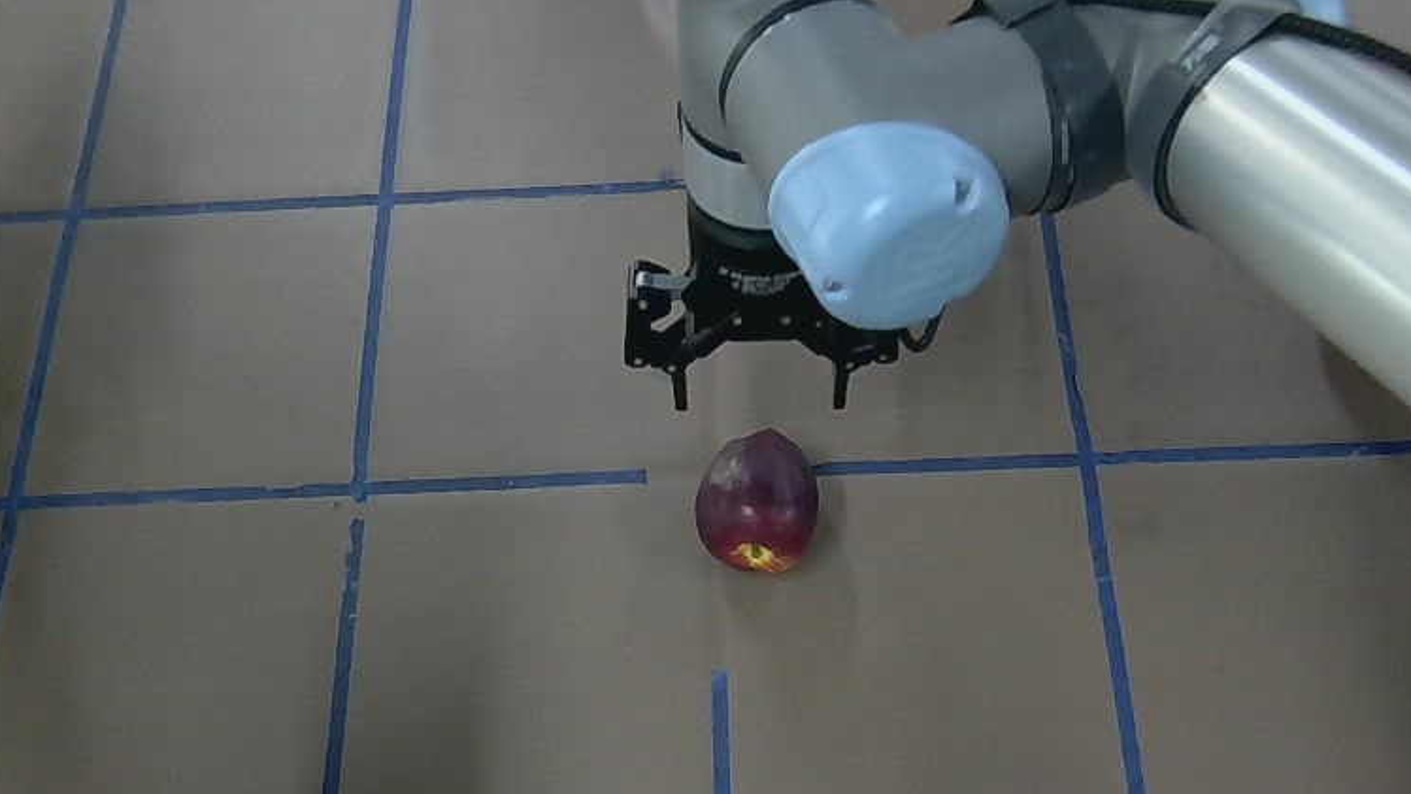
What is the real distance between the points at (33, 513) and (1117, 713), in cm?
72.8
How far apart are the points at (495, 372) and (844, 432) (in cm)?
24.8
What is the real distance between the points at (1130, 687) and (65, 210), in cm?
83.9
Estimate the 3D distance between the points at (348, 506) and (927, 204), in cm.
55.7
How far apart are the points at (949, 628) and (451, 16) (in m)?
0.635
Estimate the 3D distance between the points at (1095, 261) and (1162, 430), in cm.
14.1
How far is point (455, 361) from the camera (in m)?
0.938
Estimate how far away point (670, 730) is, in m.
0.814
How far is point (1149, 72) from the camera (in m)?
0.470
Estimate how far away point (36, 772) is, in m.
0.828
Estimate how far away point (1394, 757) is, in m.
0.785
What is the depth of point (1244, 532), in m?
0.849
